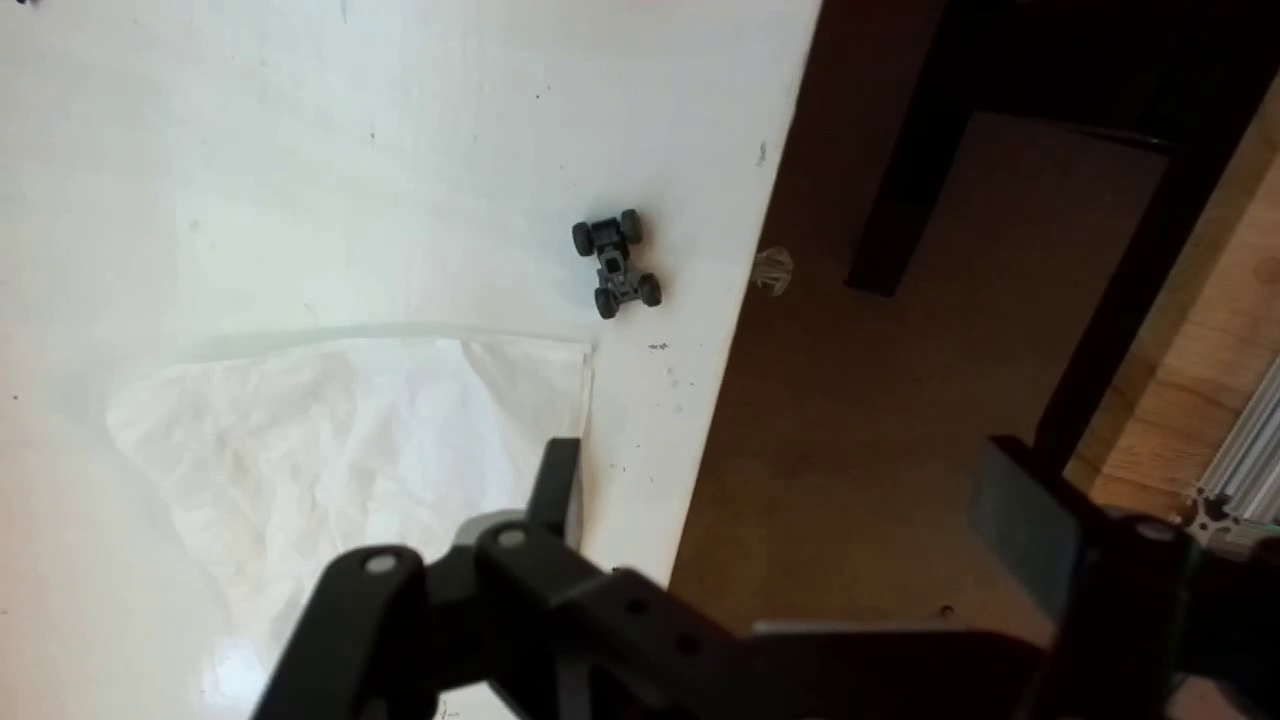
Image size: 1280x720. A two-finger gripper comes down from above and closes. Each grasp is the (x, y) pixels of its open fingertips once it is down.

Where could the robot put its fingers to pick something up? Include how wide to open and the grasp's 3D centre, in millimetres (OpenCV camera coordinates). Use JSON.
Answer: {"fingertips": [[594, 170], [647, 348]], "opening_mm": 71, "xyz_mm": [-9, -39, 280]}

